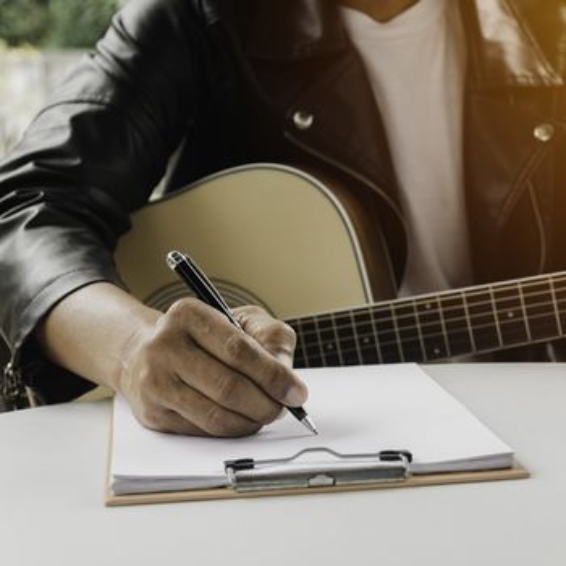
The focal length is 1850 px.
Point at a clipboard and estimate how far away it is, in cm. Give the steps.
Location: (316, 479)
Edge pixels: (105, 492), (523, 466)
Apparent size = √((523 - 105)² + (492 - 466)²) = 419 px
True size ≈ 22.6 cm
Depth = focal length · true size / apparent size = 1850 · 22.6 / 419 = 99.8 cm
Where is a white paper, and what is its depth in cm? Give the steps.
Location: (337, 422)
Edge pixels: (114, 455), (473, 416)
Apparent size = √((473 - 114)² + (455 - 416)²) = 361 px
True size ≈ 20.9 cm
Depth = focal length · true size / apparent size = 1850 · 20.9 / 361 = 107.1 cm
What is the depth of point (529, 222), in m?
1.603
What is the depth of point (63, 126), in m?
1.454
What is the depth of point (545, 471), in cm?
102.5
